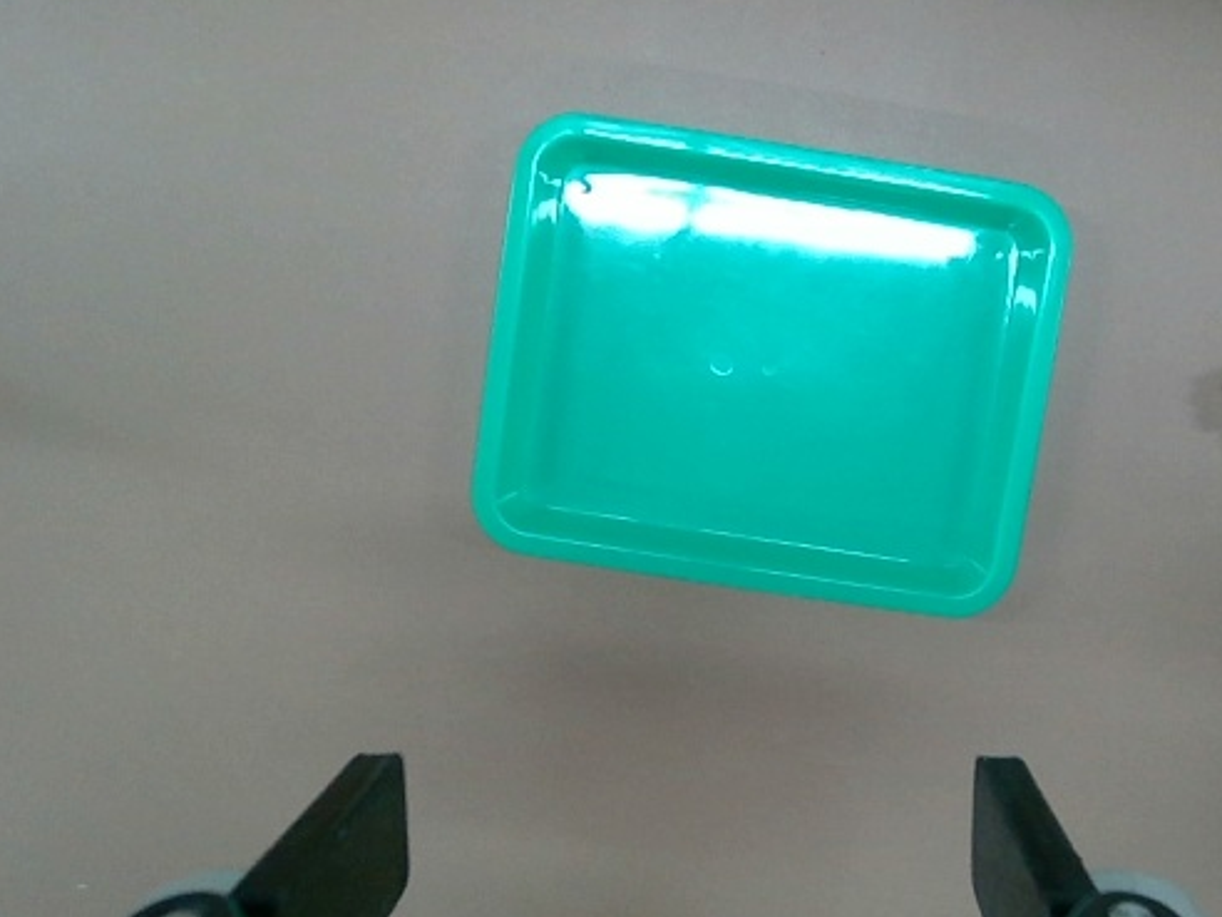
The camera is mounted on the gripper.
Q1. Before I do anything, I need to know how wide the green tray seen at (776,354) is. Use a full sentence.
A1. The true width of the green tray seen at (776,354) is 33 cm.

